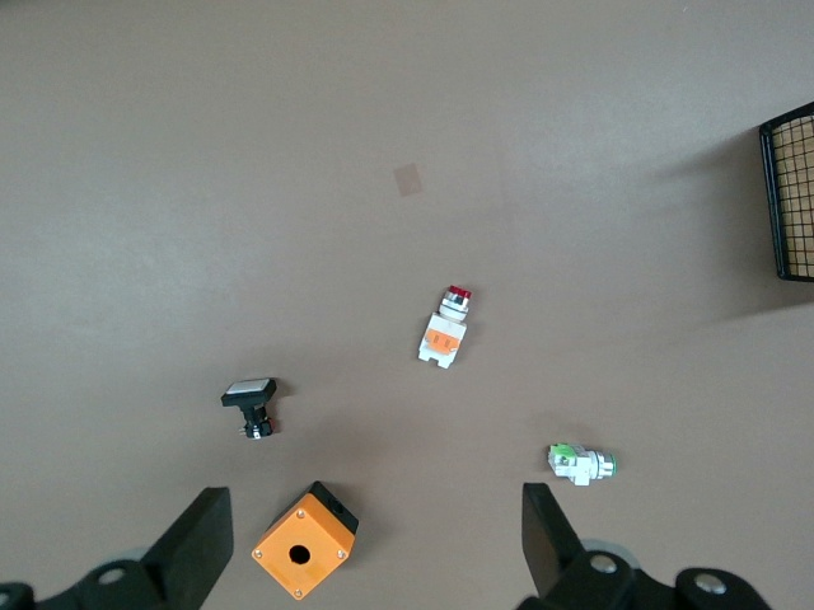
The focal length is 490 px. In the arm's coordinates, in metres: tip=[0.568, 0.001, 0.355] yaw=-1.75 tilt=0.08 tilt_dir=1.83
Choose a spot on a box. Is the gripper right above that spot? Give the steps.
Box: pixel (304, 542)
Going straight down, the gripper lands at: (426, 330)
Offset right in the picture: about -0.124 m
Offset up in the picture: about -0.209 m
Picture right, in the arm's axes = (cos(yaw), sin(yaw)) = (cos(-1.75), sin(-1.75)) = (-0.178, -0.984)
Picture up, in the arm's axes = (-sin(yaw), cos(yaw)) = (0.984, -0.178)
Move = offset right * picture right + offset up * picture up = -0.124 * (-0.178, -0.984) + (-0.209) * (0.984, -0.178) = (-0.184, 0.159) m
Goal = tip + move = (0.568, 0.001) + (-0.184, 0.159) = (0.384, 0.160) m
Length of the move = sqrt((-0.184)^2 + 0.159^2) = 0.243 m
Lined up (within 0.02 m)? 0.243 >= 0.02, so no
